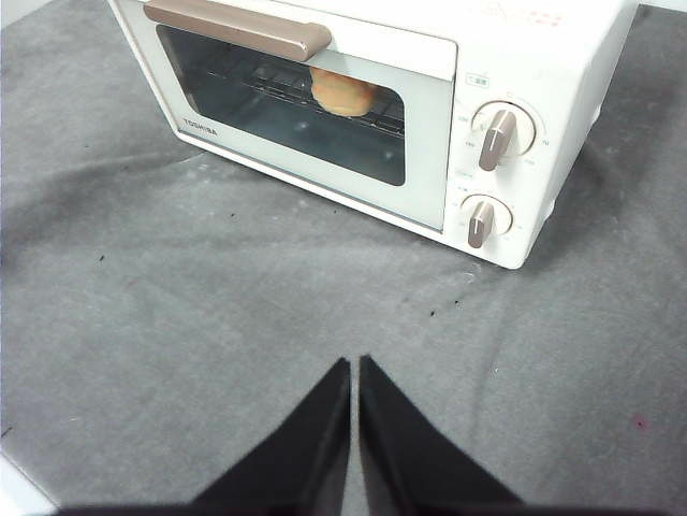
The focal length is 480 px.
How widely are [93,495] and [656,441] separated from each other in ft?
1.227

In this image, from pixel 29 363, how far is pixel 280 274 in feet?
0.693

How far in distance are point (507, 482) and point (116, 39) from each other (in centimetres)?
71.9

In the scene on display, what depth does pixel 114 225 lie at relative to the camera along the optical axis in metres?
0.472

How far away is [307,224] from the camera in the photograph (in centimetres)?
45.2

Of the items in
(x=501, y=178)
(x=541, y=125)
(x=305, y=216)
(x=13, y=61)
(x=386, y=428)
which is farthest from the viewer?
(x=13, y=61)

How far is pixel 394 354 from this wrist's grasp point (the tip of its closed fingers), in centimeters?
25.1

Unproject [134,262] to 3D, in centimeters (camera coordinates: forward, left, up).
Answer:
(44.2, 19.8, -0.6)

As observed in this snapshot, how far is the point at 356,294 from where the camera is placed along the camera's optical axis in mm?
402

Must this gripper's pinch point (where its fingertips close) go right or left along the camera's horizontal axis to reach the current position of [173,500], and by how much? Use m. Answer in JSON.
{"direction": "left", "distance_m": 0.119}

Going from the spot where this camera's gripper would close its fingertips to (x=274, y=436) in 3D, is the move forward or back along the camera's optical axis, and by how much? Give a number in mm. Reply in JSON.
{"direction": "back", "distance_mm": 39}

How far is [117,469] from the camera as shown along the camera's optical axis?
1.101ft

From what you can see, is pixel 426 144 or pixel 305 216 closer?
pixel 426 144

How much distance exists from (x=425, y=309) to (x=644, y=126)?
1.004 feet

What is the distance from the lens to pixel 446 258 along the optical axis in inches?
16.34

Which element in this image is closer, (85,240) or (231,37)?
(231,37)

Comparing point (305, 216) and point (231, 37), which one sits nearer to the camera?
point (231, 37)

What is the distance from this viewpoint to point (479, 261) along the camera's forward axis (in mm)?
410

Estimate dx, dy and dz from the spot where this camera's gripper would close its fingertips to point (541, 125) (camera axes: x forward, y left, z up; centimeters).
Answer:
(14.0, -10.1, 10.1)

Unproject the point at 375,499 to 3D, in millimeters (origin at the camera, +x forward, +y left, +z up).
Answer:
(97, -5, -49)

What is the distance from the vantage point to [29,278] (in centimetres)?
44.2

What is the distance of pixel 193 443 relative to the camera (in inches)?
13.46

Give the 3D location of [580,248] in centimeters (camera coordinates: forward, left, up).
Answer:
(40.8, -19.1, 0.6)

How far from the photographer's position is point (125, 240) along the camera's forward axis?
460 millimetres

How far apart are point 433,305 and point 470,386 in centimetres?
7.0

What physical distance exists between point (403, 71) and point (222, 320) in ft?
0.785

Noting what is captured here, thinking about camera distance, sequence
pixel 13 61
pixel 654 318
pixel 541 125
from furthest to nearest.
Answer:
pixel 13 61, pixel 654 318, pixel 541 125
